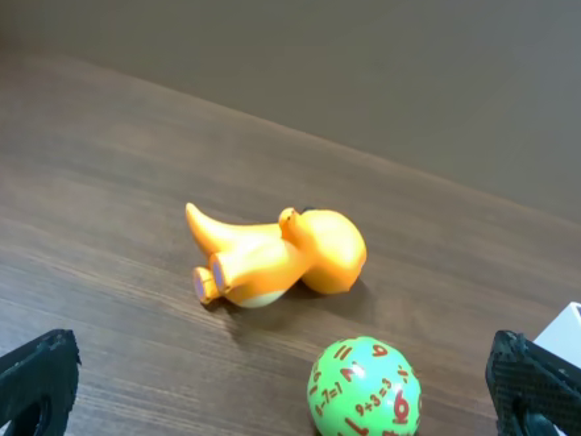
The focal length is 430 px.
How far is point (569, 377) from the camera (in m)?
0.07
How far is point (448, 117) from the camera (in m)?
0.59
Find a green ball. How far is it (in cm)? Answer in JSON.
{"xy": [365, 402], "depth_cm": 22.3}
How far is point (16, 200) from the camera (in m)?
0.35
